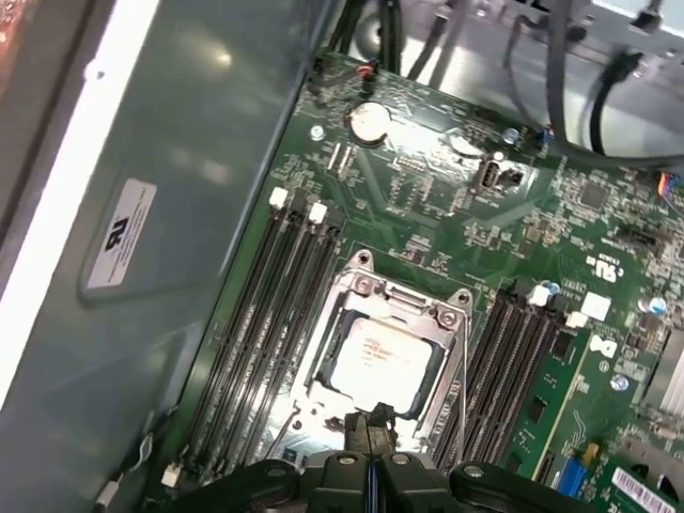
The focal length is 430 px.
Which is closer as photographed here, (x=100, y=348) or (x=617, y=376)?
(x=100, y=348)

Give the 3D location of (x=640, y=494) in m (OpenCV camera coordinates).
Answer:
(0.127, 0.098, 0.178)

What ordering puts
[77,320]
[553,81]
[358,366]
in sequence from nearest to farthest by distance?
[77,320] < [553,81] < [358,366]

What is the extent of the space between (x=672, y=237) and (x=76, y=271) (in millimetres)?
268

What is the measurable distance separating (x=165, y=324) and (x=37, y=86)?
118 mm

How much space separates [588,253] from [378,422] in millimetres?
153

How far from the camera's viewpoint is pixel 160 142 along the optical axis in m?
0.116

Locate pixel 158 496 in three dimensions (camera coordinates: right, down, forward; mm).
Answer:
(-99, 127, 227)

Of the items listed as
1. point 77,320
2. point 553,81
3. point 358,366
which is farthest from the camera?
point 358,366

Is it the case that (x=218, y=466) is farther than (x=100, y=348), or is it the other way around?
(x=218, y=466)

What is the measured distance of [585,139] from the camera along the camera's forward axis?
23.5 cm

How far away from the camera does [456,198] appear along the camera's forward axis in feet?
0.733

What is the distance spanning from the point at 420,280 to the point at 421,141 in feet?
0.241

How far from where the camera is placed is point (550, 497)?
0.095 m

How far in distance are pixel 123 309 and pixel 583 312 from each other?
0.217 metres

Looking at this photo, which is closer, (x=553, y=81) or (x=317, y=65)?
(x=553, y=81)

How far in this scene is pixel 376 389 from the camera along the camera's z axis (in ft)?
0.710

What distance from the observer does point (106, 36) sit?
2.83 inches

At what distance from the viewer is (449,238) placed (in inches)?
8.81

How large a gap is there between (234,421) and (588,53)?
0.281 m

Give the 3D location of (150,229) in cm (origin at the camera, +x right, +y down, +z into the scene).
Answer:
(-5.8, -1.0, 12.8)

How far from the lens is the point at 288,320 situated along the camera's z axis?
22.4 cm

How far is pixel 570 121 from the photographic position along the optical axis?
23.5 centimetres
